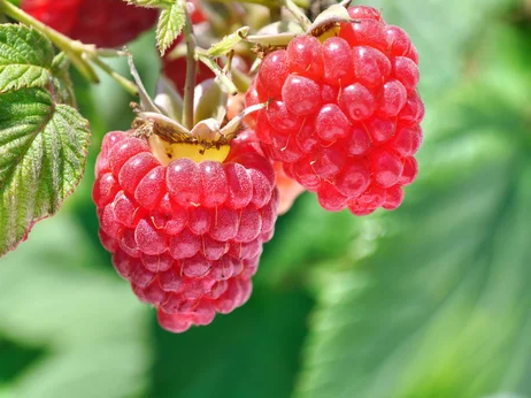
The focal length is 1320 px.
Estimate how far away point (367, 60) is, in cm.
14.7
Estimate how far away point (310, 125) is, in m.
0.148
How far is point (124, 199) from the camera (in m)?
0.149
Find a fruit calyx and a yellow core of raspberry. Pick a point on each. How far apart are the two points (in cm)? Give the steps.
Fruit calyx: at (174, 130), depth ≈ 15.1 cm
Yellow core of raspberry: at (185, 151), depth ≈ 15.3 cm
Difference across the image ≈ 0.3 cm
Depth difference = 15.3 − 15.1 = 0.2 cm
Straight-line distance = √(difference across the image² + depth difference²) = √(0.3² + 0.2²) = 0.4 cm
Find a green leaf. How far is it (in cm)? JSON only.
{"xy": [5, 178], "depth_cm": 14.8}
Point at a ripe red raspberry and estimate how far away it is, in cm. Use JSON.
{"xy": [345, 112], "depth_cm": 14.7}
